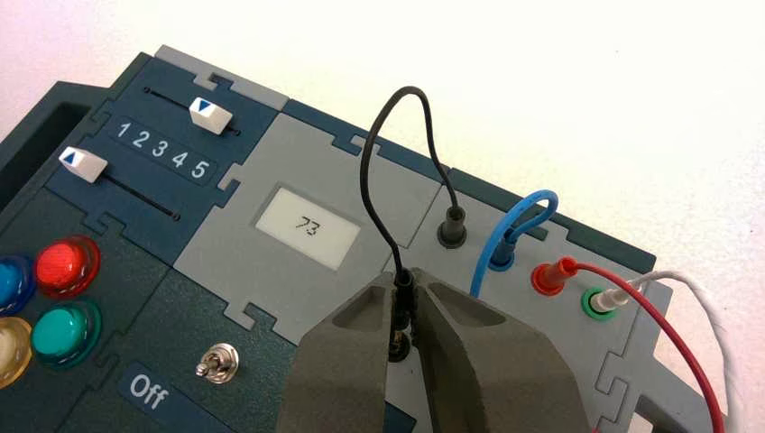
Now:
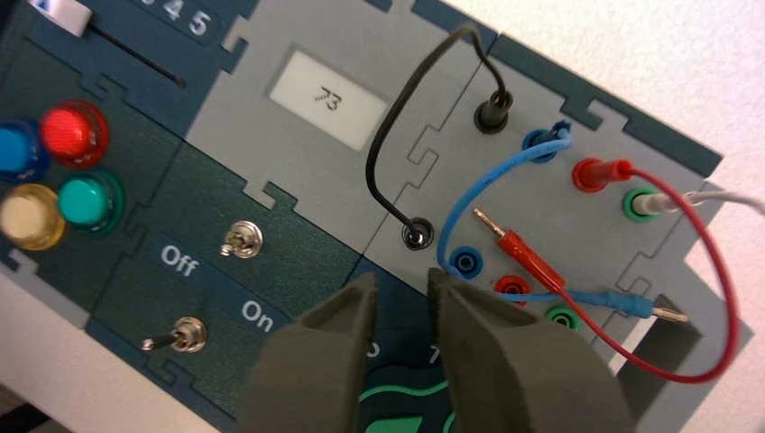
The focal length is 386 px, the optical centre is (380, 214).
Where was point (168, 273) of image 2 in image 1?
[133, 407]
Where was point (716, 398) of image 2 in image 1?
out of view
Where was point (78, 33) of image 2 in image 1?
[91, 180]
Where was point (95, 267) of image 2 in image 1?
[51, 406]
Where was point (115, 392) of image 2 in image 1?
out of view
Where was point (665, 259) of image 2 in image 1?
[634, 355]
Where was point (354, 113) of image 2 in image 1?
[331, 236]
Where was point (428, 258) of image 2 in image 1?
[406, 371]
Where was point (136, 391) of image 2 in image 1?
out of view
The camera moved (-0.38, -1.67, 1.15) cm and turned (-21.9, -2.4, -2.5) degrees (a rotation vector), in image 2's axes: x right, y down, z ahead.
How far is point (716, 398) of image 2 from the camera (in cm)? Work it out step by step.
Match in image 1: out of view, so can't triangulate
Depth by eye ~ 23.1 cm
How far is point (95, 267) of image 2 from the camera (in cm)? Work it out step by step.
Match in image 1: (51, 406)
Lens distortion: small
Without the rotation = (51, 406) rotated by (21.9, 2.4, 2.5) degrees = (103, 230)
Disparity in y = 230 - 267 = -37 px
Pixels from centre = 230 - 214 = 16 px
Depth = (focal length * move down - pixels from centre * move ahead) / disparity = (386 * (-1.67) - 16 * 1.15) / (-37) = (-644.62 - 18.4) / (-37) = -663.02 / (-37) = 17.9 cm
